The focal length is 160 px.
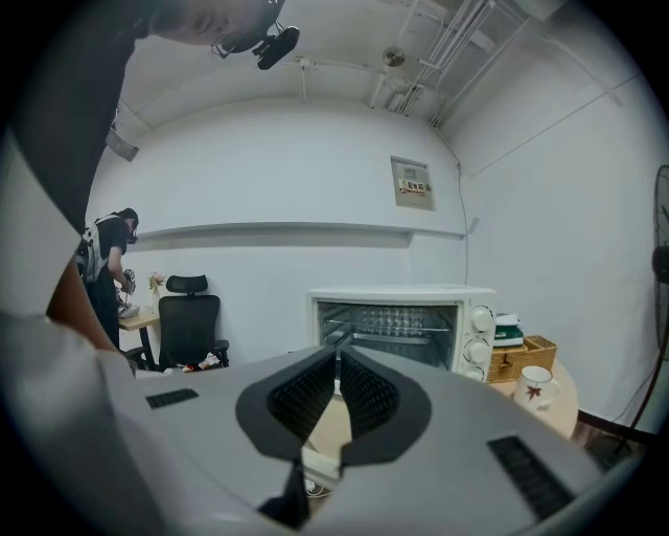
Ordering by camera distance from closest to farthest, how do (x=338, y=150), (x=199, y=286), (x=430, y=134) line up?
(x=199, y=286)
(x=338, y=150)
(x=430, y=134)

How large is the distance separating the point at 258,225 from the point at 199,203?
617 millimetres

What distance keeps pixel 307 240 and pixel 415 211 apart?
3.330ft

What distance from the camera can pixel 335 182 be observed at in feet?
4.043

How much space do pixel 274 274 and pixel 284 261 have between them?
145 mm

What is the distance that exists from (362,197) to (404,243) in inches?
23.40

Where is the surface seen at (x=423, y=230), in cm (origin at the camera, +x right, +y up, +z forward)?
(82.0, 35.6, 135.5)

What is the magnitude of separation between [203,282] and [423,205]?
2.142 metres

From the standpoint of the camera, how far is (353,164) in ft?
4.158

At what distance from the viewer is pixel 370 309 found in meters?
0.590

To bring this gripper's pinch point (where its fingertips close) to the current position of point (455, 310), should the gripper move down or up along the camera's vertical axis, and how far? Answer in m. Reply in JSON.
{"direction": "down", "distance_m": 0.031}

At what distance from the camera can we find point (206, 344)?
3.340 feet

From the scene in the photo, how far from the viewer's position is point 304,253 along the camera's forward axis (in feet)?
4.328

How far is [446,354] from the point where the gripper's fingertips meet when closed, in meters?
0.350

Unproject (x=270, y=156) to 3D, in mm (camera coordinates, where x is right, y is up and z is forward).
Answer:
(-588, 995, 1169)

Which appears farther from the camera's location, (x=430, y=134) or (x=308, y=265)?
(x=430, y=134)

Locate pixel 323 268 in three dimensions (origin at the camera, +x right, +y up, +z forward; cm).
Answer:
(-11.1, 0.1, 133.6)

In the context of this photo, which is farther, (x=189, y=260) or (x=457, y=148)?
(x=457, y=148)

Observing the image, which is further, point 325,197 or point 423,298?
point 325,197

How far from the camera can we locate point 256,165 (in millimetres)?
1150

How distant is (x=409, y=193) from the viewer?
4.484ft

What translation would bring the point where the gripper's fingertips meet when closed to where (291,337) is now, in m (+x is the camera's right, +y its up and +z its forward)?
(-0.385, -0.541, 1.166)

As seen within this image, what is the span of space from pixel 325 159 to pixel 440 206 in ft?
3.962

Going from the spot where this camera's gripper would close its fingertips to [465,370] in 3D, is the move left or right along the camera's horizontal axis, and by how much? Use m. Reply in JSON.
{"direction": "right", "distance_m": 0.266}

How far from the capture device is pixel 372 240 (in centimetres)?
140.6

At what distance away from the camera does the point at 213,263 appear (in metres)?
1.206

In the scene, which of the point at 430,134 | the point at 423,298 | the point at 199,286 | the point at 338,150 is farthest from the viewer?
the point at 430,134
